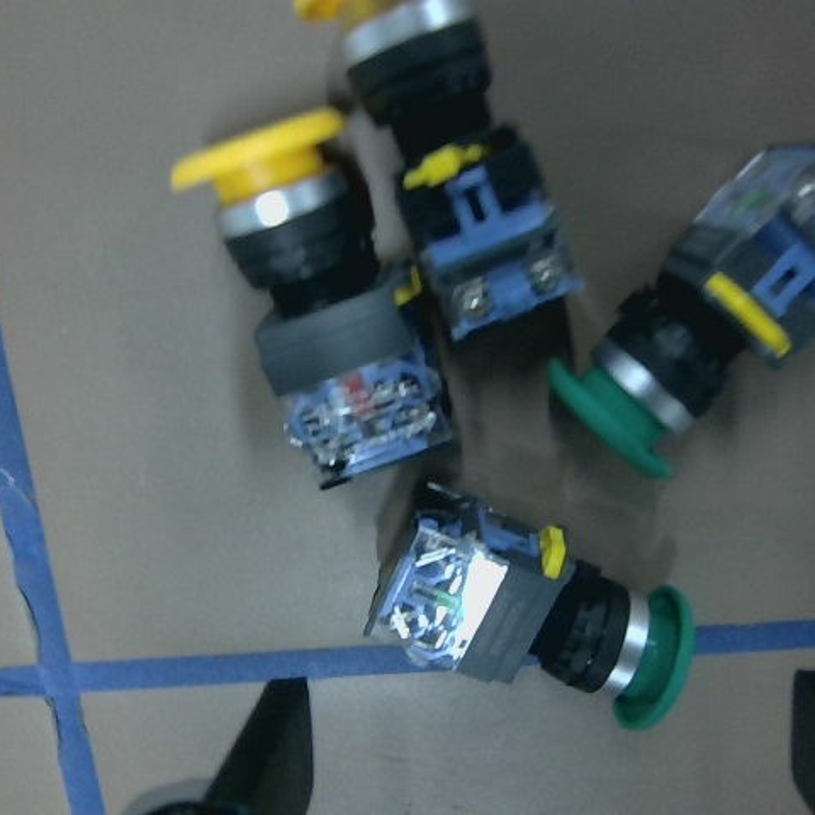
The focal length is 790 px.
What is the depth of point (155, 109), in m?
0.178
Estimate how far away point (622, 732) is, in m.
0.228
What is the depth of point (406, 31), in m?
0.168
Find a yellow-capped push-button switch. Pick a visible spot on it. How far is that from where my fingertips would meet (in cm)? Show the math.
Where the fingertips would meet: at (544, 692), depth ≈ 16.0 cm
Yellow-capped push-button switch: at (272, 157), depth ≈ 16.6 cm
Forward = object depth − fingertip depth = 16.6 − 16.0 = 0.6 cm
Right of the fingertips ≈ -5.7 cm
Down from the fingertips ≈ -11.1 cm
Total distance = √(forward² + right² + down²) = √(0.6² + (-5.7)² + (-11.1)²) = 12.5 cm
